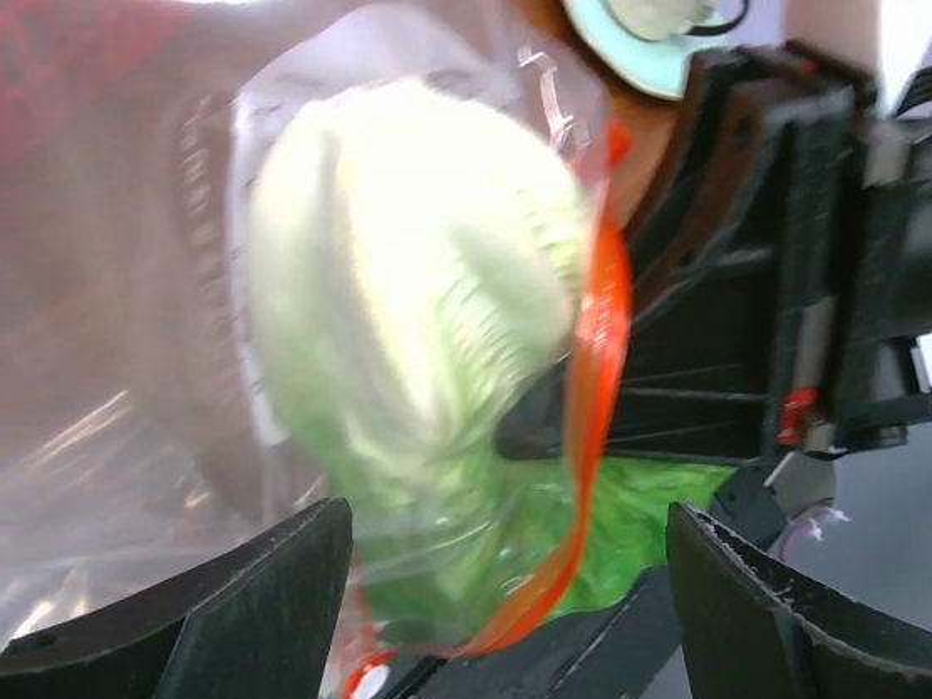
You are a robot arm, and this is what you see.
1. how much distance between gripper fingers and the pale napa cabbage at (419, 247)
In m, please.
0.064
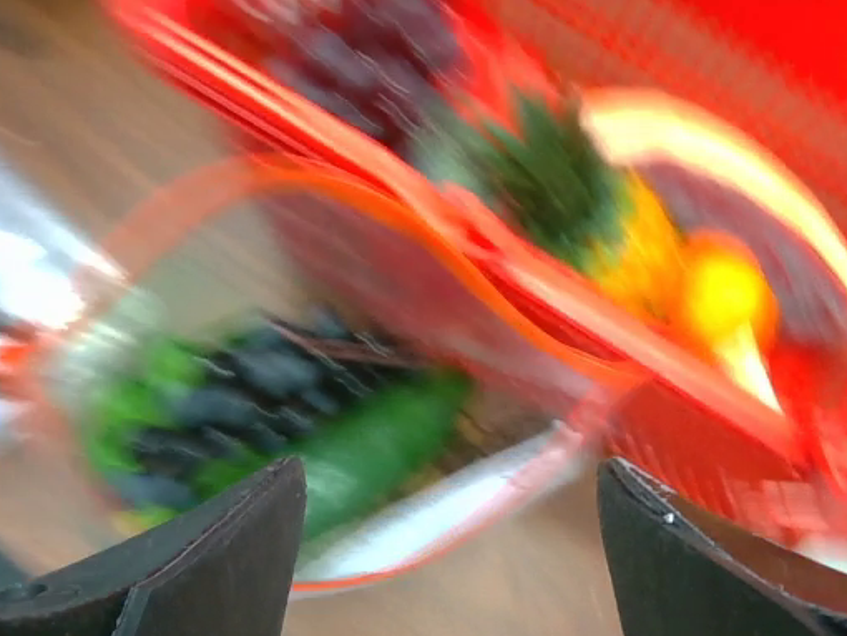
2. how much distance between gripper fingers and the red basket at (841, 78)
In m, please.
0.422
